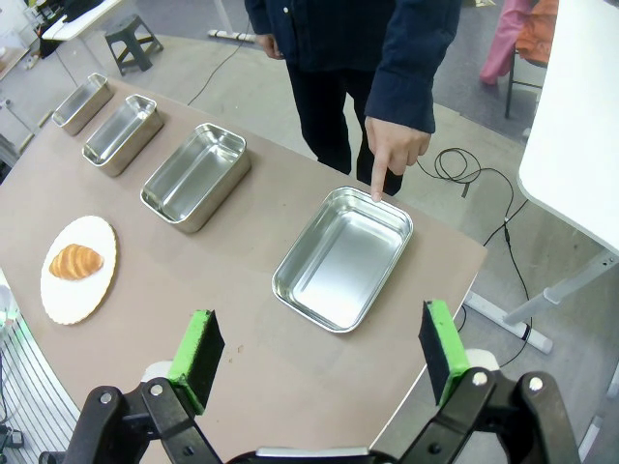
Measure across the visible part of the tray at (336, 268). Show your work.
Real size ~ 18.2 cm
Opposite edges: (306, 316), (374, 203)
Size in the image = sqrt((374 - 306)**2 + (316 - 203)**2) = 132 px
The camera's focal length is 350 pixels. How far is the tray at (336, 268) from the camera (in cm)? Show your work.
Depth = focal length * real size / size in the image = 350 * 18.2 / 132 = 48.3 cm
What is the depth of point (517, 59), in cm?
177.8
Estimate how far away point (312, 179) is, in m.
0.561
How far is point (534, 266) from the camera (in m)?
1.281
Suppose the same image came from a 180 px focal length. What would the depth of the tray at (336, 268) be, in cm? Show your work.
Depth = focal length * real size / size in the image = 180 * 18.2 / 132 = 24.8 cm
